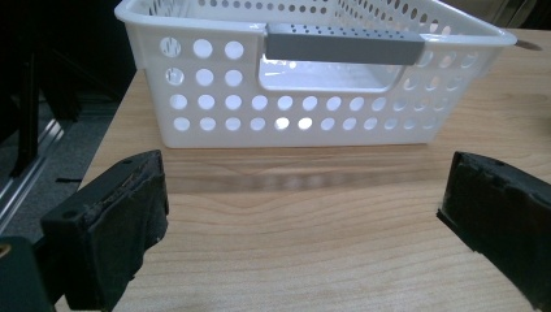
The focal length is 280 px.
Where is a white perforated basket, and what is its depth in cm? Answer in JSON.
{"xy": [238, 100], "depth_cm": 15.9}
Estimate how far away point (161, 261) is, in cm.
12.5
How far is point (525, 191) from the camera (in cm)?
6.6
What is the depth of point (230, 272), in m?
0.12
